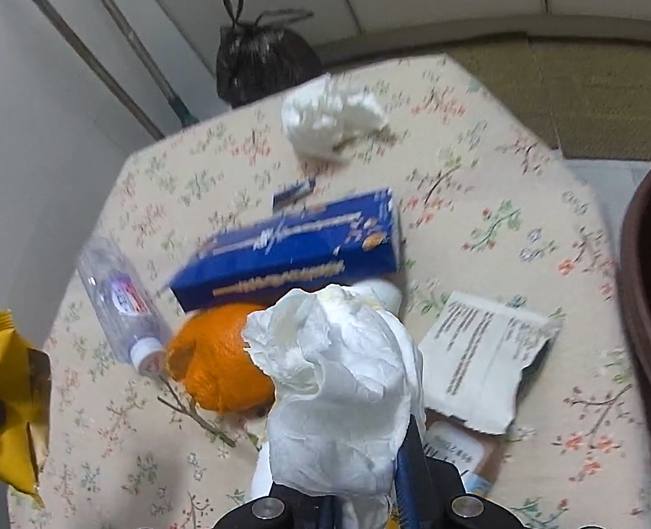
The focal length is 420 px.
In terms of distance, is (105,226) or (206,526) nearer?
(206,526)

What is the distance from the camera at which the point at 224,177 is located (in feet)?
1.413

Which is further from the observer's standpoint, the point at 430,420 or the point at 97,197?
the point at 97,197

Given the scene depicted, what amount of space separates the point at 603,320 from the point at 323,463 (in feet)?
0.730

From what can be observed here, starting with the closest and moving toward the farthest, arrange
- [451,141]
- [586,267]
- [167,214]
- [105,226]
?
1. [586,267]
2. [451,141]
3. [167,214]
4. [105,226]

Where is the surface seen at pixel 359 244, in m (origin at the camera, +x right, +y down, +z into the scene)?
(0.020, -0.012, 0.247)

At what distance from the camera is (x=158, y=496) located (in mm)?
286

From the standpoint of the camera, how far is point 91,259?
1.355ft

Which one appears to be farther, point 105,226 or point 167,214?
point 105,226

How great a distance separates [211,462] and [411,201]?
0.256m

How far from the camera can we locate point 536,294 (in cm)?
24.7

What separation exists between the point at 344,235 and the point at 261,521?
20.7 cm

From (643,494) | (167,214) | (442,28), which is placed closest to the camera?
(643,494)

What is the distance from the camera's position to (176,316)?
36.7 cm

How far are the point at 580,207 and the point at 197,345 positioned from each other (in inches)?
11.46

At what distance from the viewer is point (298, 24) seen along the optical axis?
805mm

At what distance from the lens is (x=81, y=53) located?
0.532 metres

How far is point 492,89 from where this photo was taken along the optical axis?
0.701 meters

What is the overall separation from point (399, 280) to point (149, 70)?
24.88 inches

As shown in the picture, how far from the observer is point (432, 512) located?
68 millimetres

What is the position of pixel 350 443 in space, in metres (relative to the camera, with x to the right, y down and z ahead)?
(0.005, 0.040, 0.088)

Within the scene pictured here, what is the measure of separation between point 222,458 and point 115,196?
394 millimetres

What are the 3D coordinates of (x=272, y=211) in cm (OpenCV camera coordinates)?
(-4.9, -4.8, 37.6)
